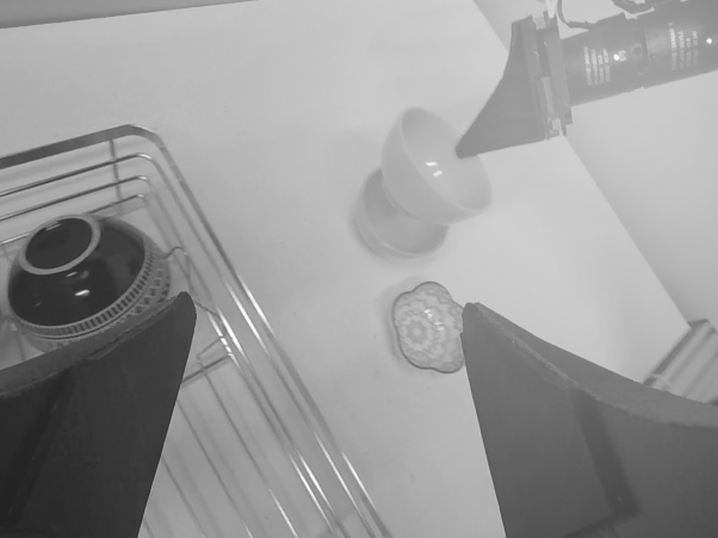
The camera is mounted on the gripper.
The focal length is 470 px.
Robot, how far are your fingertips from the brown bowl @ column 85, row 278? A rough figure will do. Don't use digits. Two hundred twenty-nine millimetres.
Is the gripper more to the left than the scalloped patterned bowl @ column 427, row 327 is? Yes.
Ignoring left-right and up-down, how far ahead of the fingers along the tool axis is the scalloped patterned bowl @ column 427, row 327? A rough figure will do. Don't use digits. One hundred ninety millimetres.
